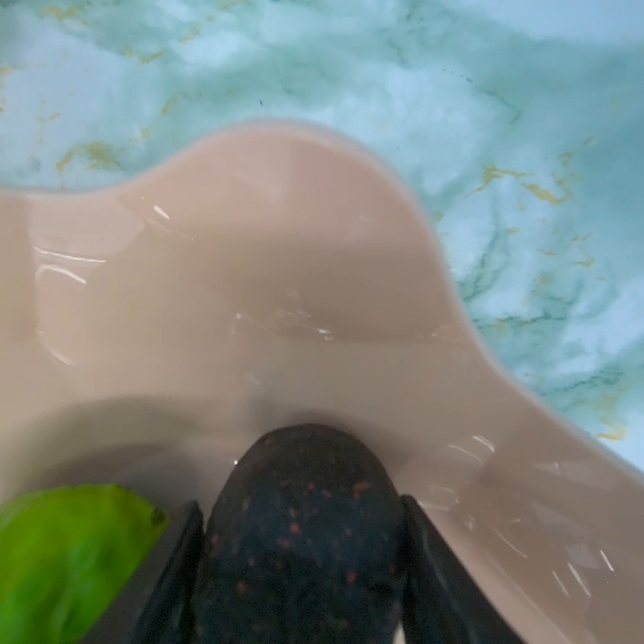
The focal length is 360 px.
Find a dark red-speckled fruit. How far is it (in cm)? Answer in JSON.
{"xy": [302, 566], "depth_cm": 7.0}
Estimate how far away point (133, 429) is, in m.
0.101
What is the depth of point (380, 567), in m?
0.074
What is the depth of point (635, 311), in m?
0.116
